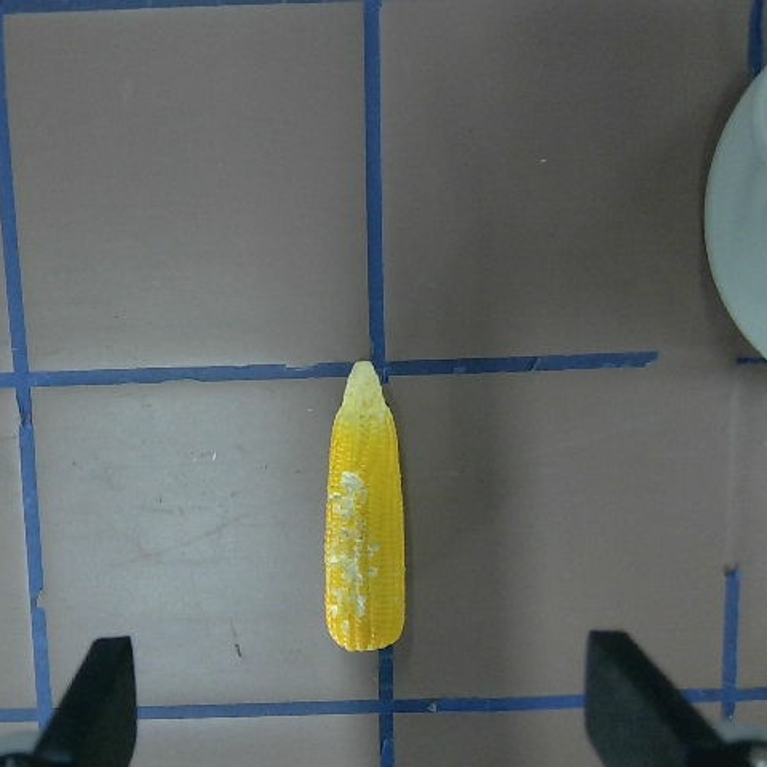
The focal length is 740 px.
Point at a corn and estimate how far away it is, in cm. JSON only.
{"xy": [365, 552], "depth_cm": 47.5}
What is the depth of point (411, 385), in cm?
49.2
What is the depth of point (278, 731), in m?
0.521
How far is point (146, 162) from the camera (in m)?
0.473
